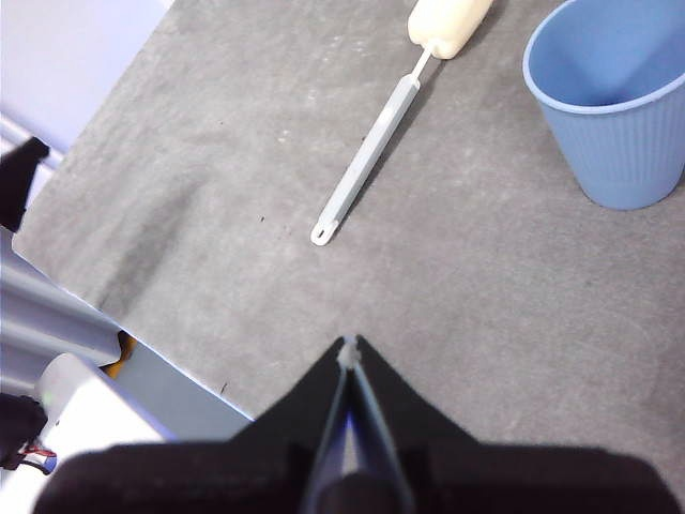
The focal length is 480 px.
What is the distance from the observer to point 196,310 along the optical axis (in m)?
0.442

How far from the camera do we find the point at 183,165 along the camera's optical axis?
565 mm

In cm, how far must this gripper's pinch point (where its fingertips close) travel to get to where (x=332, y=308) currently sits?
23.5

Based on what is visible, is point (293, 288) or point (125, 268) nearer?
point (293, 288)

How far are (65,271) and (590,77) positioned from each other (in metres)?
0.589

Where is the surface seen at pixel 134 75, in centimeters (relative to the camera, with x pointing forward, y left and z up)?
(75.7, 33.8, 28.1)

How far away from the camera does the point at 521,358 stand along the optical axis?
0.285 metres

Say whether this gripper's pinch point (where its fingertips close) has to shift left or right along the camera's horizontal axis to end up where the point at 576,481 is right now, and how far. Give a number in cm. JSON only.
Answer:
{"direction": "right", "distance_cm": 2.5}

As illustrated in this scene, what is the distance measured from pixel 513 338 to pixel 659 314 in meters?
0.077

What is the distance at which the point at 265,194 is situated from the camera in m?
0.468

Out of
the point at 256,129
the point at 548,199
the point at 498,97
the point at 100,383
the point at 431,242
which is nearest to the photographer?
the point at 548,199

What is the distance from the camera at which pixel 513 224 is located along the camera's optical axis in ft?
1.068

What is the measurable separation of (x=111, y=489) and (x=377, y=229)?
334 millimetres

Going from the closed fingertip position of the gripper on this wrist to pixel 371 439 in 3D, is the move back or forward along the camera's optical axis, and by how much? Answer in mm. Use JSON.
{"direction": "back", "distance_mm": 39}

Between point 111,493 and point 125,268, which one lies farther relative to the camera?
point 125,268

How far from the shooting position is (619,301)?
27.3 centimetres

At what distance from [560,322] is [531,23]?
25.7 cm

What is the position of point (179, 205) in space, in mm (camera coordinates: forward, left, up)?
(533, 189, 56)

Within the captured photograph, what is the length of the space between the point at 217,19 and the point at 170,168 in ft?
0.875

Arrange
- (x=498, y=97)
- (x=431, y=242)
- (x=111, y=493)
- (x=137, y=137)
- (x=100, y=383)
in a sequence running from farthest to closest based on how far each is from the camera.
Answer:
(x=137, y=137) > (x=100, y=383) > (x=498, y=97) > (x=431, y=242) > (x=111, y=493)

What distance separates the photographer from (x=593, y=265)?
288mm

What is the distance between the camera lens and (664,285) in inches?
10.45

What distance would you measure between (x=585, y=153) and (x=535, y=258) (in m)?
0.081

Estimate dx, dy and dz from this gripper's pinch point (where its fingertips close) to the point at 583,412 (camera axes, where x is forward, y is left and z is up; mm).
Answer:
(124, -124, -58)

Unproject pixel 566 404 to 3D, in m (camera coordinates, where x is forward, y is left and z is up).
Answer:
(0.264, -0.117, -0.081)

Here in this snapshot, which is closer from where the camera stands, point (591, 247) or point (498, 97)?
point (591, 247)

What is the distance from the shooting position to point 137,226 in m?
0.555
